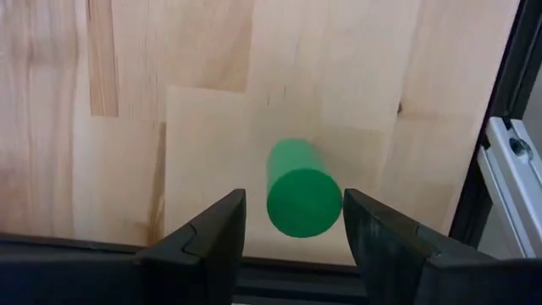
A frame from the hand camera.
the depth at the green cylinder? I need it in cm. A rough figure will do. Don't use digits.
ten centimetres
